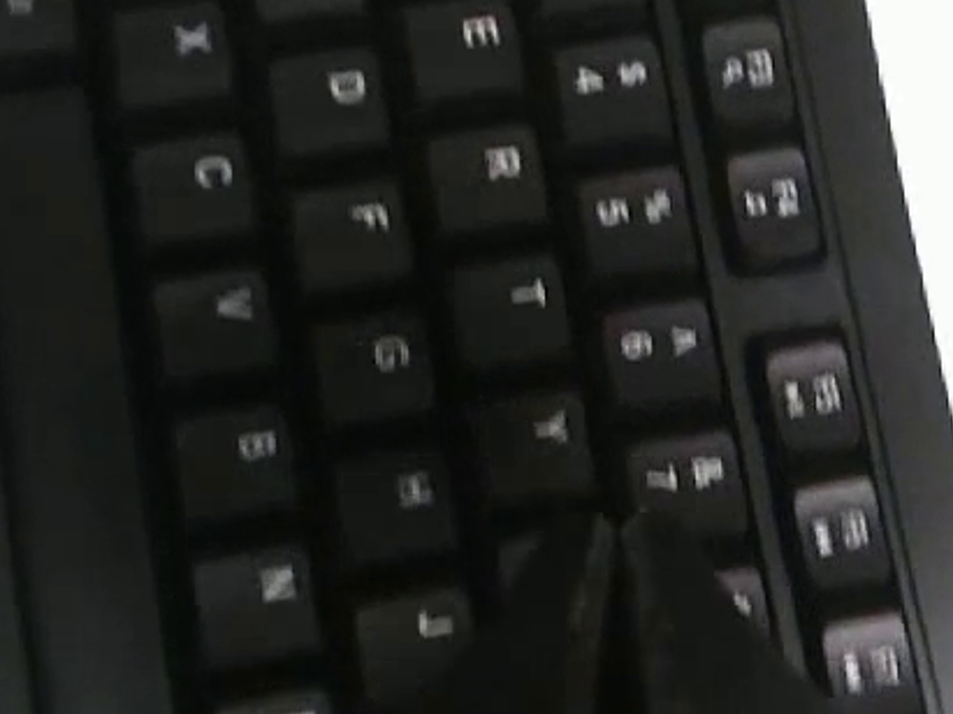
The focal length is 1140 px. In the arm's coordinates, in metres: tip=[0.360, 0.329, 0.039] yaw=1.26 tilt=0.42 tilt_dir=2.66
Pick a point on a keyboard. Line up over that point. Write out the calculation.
Keyboard: at (420, 195)
Spot straight below the gripper: (591, 608)
Gap right in the picture ≈ -0.024 m
Gap up in the picture ≈ 0.054 m
Picture right, in the arm's axes = (cos(yaw), sin(yaw)) = (cos(1.26), sin(1.26)) = (0.306, 0.952)
Picture up, in the arm's axes = (-sin(yaw), cos(yaw)) = (-0.952, 0.306)
Move = gap right × picture right + gap up × picture up = -0.024 × (0.306, 0.952) + 0.054 × (-0.952, 0.306) = (-0.059, -0.006) m
Goal = tip + move = (0.360, 0.329) + (-0.059, -0.006) = (0.301, 0.323) m
Length of the move = √((-0.059)² + (-0.006)²) = 0.059 m
Lined up already (within 0.02 m)? 0.059 ≥ 0.02, so no
